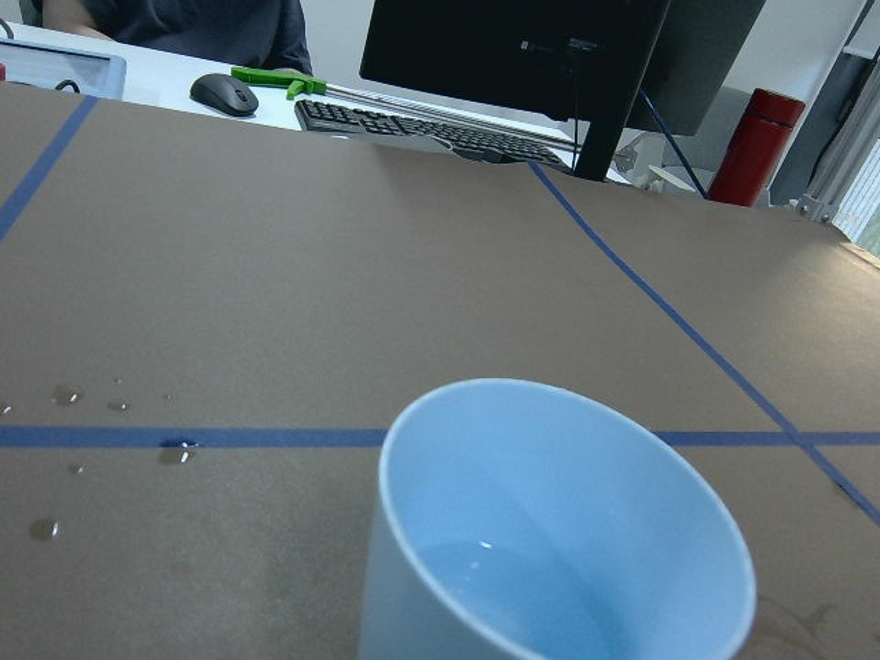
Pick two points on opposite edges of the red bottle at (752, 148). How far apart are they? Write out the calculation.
Real size ≈ 6.1 cm
Endpoints: (732, 138), (777, 161)
Size in the image = √((777 - 732)² + (161 - 138)²) = 51 px
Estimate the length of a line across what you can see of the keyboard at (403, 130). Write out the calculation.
Real size ≈ 43.0 cm
Endpoints: (296, 111), (559, 158)
Size in the image = √((559 - 296)² + (158 - 111)²) = 267 px
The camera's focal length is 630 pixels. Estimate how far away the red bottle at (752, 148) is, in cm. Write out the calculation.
Distance from the camera = focal length · real size / size in the image = 630 · 6.1 / 51 = 75.4 cm
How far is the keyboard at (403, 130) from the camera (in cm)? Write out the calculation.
Distance from the camera = focal length · real size / size in the image = 630 · 43.0 / 267 = 101.5 cm
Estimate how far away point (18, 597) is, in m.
0.168
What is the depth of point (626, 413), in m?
0.314
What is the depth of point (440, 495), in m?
0.173
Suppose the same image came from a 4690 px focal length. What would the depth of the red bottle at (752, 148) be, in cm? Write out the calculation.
Distance from the camera = focal length · real size / size in the image = 4690 · 6.1 / 51 = 561.0 cm
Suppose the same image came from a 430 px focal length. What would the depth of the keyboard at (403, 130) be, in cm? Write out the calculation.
Distance from the camera = focal length · real size / size in the image = 430 · 43.0 / 267 = 69.3 cm
